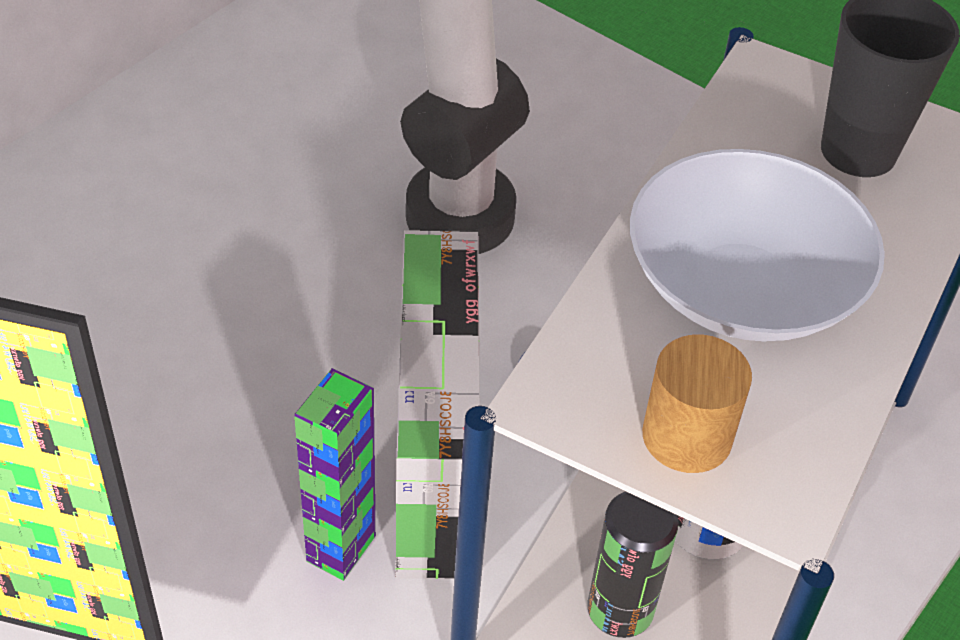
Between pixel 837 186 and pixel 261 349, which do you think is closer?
pixel 837 186

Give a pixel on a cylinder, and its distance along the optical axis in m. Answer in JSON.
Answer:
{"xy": [696, 403], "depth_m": 0.811}

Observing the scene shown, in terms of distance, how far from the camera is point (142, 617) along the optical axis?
0.969 m

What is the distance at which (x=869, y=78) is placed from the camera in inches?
37.63

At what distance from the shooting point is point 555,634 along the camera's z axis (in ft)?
3.722

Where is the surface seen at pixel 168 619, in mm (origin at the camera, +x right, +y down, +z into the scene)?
(-242, 232, 1133)

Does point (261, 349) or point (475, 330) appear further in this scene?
point (261, 349)

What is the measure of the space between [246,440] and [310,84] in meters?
0.466

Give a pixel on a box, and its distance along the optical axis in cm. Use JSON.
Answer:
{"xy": [337, 472], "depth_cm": 104.8}

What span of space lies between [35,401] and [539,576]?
49.5 cm

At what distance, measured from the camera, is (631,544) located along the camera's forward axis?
40.78 inches

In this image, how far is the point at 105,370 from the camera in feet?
4.228

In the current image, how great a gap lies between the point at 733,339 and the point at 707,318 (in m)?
0.059

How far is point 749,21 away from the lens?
2952 mm

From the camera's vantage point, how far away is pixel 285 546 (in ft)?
3.874

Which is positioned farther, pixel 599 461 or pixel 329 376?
pixel 329 376

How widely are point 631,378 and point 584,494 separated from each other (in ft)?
1.112

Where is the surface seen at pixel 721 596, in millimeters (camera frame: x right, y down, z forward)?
(192, 220, 1163)

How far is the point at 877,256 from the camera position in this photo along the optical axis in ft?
3.005
